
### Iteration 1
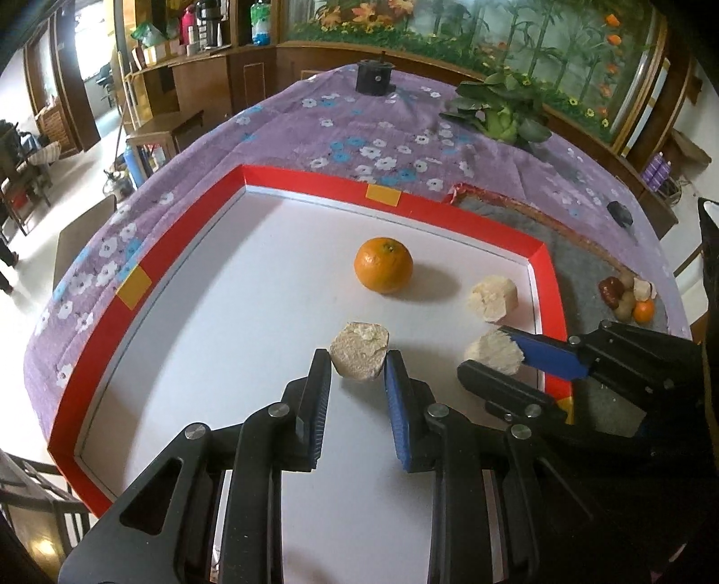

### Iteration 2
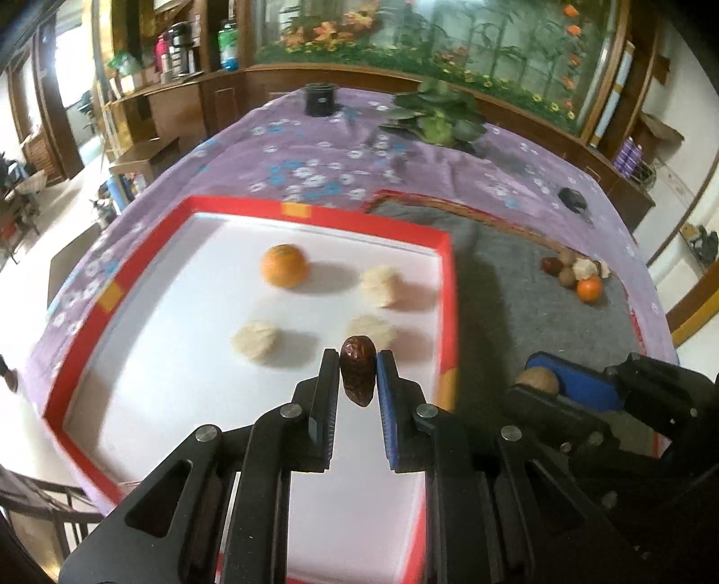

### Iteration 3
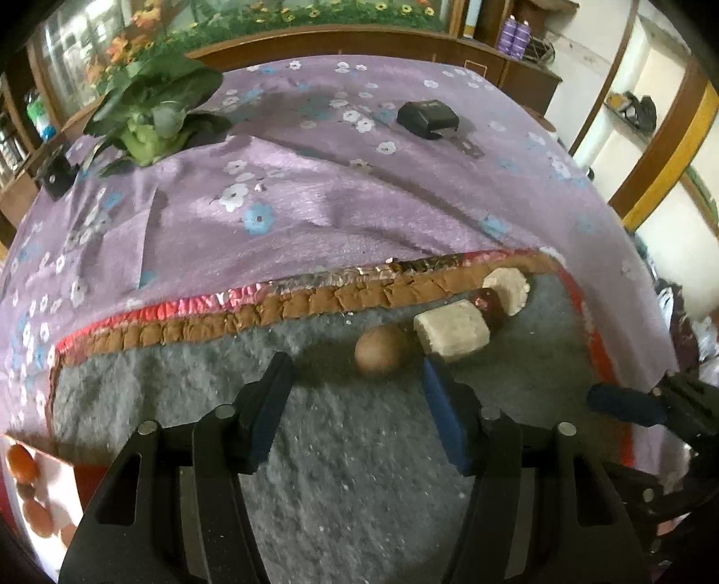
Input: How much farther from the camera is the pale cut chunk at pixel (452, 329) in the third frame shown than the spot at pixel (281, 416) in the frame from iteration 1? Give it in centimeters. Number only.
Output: 3.8
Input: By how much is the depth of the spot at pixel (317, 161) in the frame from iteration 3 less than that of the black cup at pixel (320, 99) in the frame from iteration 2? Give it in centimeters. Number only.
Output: 24.9
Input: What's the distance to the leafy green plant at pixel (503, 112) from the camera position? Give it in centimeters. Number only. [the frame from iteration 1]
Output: 30.7
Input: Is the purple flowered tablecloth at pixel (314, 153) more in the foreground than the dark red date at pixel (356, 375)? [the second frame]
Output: no
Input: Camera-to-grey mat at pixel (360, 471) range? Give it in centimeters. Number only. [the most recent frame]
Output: 10.7
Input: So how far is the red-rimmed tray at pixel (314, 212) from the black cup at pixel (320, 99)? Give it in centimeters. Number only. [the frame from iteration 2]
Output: 35.0
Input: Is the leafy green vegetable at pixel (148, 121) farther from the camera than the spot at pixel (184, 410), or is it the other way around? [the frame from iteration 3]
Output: leafy green vegetable at pixel (148, 121)
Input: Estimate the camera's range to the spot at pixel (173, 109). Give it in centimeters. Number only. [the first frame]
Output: 128.6
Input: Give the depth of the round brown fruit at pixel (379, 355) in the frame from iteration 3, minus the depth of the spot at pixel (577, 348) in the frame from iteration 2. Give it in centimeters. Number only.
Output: -9.4
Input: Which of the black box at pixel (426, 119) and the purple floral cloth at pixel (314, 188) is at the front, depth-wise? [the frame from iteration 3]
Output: purple floral cloth
